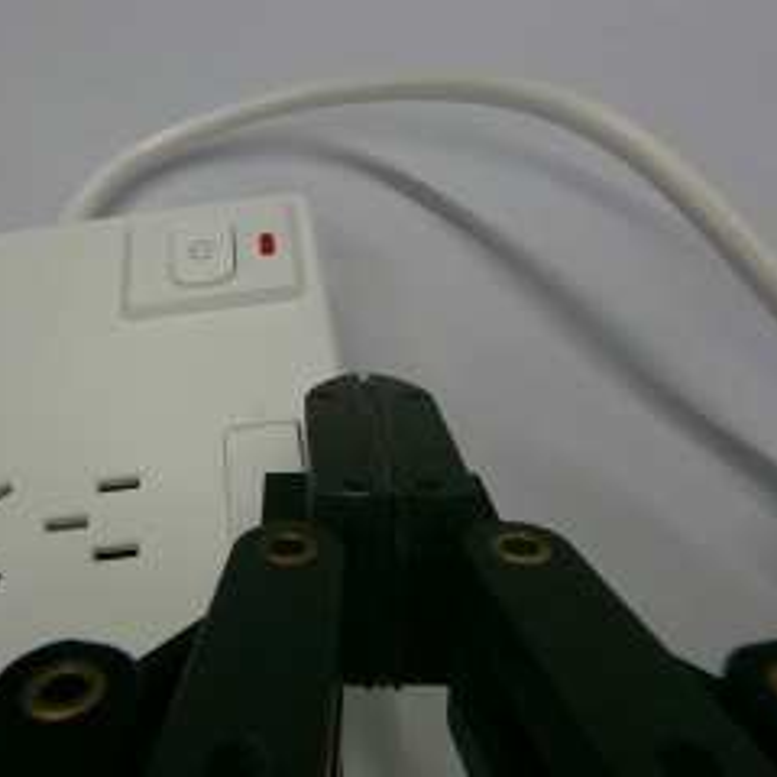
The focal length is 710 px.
**Does the switch @ <202, 244> measure less than 3.3 cm from side to side? Answer yes or no.**
yes

**I want to know how far the switch @ <202, 244> is from the camera. (in cm)**
about 15 cm

